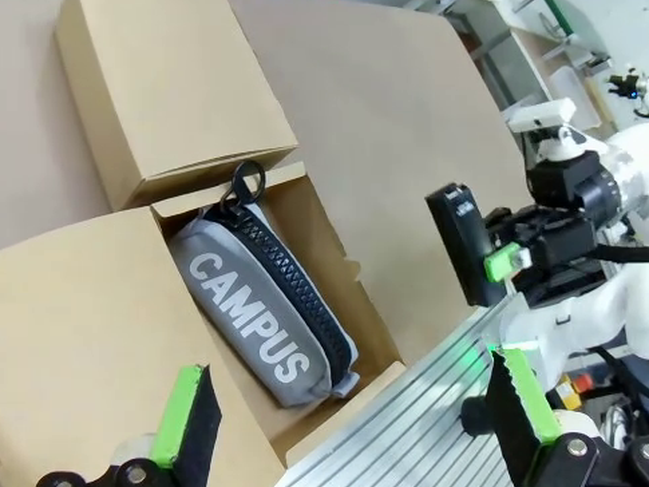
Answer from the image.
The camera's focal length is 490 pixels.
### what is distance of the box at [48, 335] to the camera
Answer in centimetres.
Depth: 27.4 centimetres.

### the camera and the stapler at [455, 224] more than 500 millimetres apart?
No

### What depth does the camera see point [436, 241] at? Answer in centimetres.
About 74.3 centimetres from the camera.

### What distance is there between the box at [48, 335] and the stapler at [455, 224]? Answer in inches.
Somewhere around 12.9 inches.

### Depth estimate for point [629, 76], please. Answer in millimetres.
It's roughly 1656 millimetres from the lens.

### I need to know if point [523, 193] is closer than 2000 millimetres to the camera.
Yes

